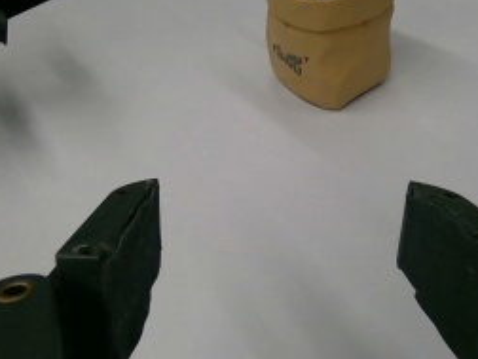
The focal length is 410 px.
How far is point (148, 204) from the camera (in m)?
0.089
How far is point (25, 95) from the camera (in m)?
0.382
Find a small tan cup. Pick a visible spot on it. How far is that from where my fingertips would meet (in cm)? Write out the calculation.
Where the fingertips would meet: pixel (273, 200), depth ≈ 11.2 cm
Small tan cup: pixel (325, 33), depth ≈ 23.1 cm
Ahead = object depth - fingertip depth = 23.1 - 11.2 = 11.9 cm
Right of the fingertips ≈ 3.9 cm
Down from the fingertips ≈ -8.7 cm
Distance = √(ahead² + right² + down²) = √(11.9² + 3.9² + (-8.7)²) = 15.2 cm
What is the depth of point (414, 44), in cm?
30.0
